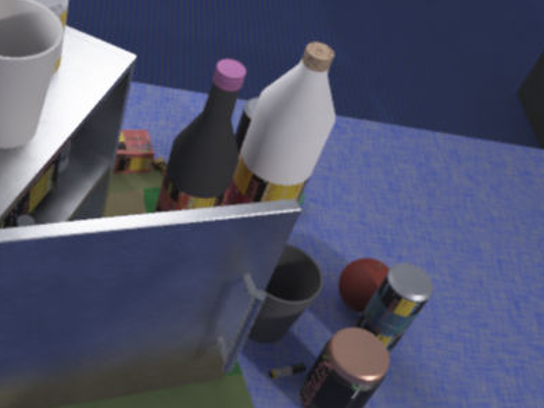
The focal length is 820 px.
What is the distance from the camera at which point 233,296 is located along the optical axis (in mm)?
810

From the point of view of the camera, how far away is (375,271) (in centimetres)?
103.6

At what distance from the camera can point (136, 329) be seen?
2.590 feet

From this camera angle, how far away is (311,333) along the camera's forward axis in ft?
3.357

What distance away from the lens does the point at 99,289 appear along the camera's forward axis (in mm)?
717

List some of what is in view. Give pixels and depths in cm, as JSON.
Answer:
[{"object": "can", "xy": [396, 304], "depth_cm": 94.0}, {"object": "bottle", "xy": [286, 133], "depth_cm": 91.0}, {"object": "cup", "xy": [286, 285], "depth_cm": 100.6}, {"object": "jar", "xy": [344, 376], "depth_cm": 87.2}]

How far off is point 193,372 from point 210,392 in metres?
0.038

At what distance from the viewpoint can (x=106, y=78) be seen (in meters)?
0.794

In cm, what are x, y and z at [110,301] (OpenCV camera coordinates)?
(-14.7, 8.9, 73.8)

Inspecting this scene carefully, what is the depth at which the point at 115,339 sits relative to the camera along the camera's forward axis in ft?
2.587

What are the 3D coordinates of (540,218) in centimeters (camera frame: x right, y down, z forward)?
(40.0, 2.3, 130.7)

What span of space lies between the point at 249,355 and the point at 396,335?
17.2 centimetres

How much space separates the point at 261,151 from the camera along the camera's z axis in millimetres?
939
